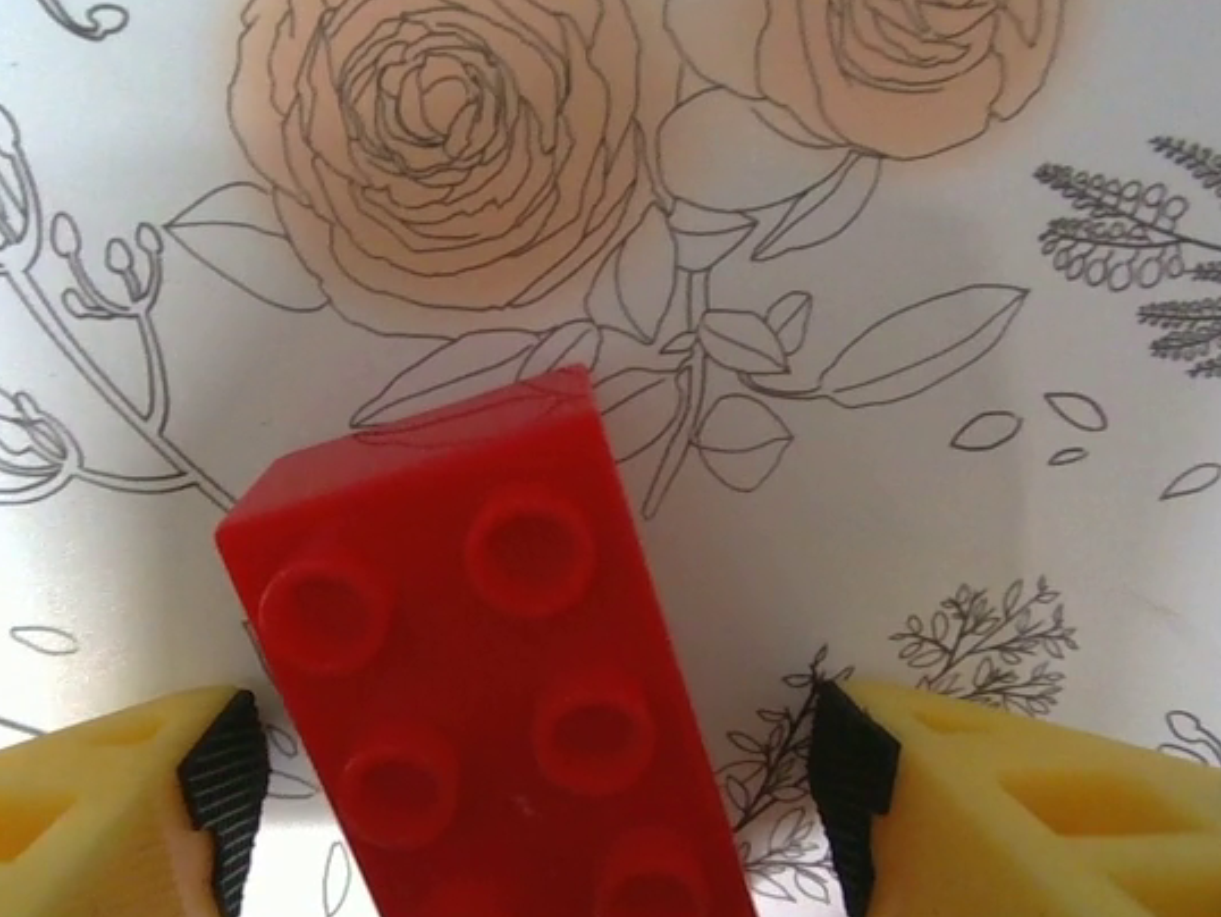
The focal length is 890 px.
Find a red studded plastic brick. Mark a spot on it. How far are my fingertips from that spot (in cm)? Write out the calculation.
Where the fingertips would meet: at (537, 722), depth ≈ 9.3 cm
Red studded plastic brick: at (436, 568), depth ≈ 6.7 cm
Forward = object depth − fingertip depth = 6.7 − 9.3 = -2.6 cm
Right of the fingertips ≈ -0.8 cm
Down from the fingertips ≈ -2.2 cm
Total distance = √(forward² + right² + down²) = √((-2.6)² + (-0.8)² + (-2.2)²) = 3.5 cm
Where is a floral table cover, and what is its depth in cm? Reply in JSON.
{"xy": [214, 157], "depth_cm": 8.0}
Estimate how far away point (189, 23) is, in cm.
7.8
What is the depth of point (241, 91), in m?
0.079
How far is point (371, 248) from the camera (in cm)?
8.2
